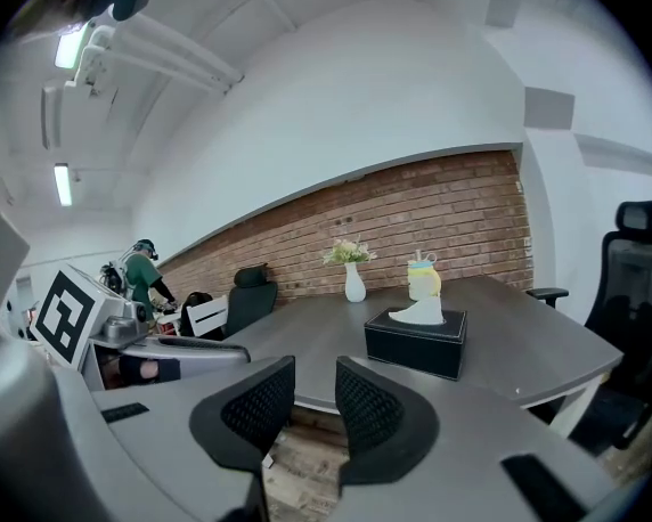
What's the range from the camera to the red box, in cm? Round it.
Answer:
Red box not found.
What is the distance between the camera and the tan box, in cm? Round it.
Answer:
Not visible.
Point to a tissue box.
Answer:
(x=416, y=343)
